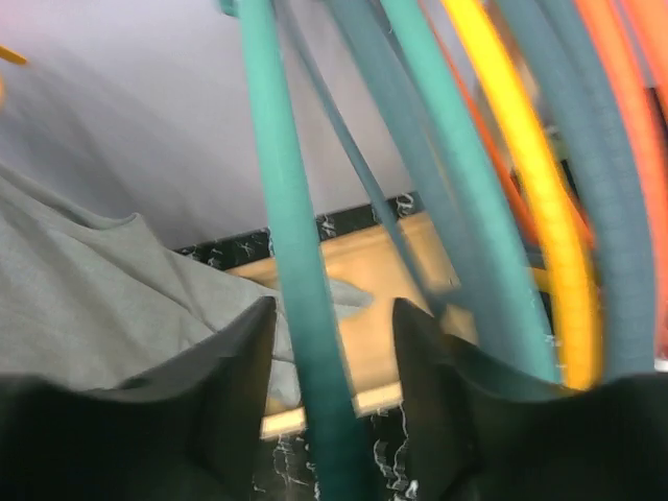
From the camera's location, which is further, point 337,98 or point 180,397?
point 337,98

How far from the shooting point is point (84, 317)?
1.187 ft

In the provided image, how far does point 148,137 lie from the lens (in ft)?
1.604

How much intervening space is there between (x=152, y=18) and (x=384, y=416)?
506 mm

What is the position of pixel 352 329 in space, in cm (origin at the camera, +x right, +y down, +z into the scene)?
(2.0, 10.5, 58.0)

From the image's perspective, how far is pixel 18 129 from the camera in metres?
0.449

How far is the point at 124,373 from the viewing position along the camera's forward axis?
15.96 inches

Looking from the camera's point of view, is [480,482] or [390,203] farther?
[390,203]

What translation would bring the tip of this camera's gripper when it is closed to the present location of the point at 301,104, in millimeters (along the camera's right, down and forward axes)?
(-42, -199, 338)

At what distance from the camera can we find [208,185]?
58.3cm

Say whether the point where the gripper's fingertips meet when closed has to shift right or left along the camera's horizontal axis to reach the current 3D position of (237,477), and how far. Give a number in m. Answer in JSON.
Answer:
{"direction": "left", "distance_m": 0.021}

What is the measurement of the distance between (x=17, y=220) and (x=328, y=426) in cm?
33.7

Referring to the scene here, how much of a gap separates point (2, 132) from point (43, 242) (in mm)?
210

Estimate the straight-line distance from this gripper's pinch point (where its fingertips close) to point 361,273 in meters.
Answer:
0.468

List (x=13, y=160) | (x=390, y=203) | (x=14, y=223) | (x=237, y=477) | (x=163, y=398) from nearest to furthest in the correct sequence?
(x=163, y=398) → (x=237, y=477) → (x=14, y=223) → (x=13, y=160) → (x=390, y=203)

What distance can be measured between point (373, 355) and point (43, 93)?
1.591 feet

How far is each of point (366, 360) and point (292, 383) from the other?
0.104m

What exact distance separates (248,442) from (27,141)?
0.521 meters

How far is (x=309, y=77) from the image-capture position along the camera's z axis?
0.458m

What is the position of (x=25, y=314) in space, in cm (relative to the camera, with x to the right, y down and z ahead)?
(-23.8, 4.5, 30.7)

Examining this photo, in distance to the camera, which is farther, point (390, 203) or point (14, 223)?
point (390, 203)

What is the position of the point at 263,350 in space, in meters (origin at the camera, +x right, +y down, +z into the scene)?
(-0.023, 0.029, 0.124)

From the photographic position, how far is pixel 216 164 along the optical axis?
55.0 cm

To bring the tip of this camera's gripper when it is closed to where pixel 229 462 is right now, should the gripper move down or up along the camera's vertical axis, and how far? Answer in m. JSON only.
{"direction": "down", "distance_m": 0.025}

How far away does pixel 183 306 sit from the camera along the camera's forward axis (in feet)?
1.676

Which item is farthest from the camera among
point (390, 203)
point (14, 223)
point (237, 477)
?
point (390, 203)

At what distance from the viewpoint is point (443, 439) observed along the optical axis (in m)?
0.077
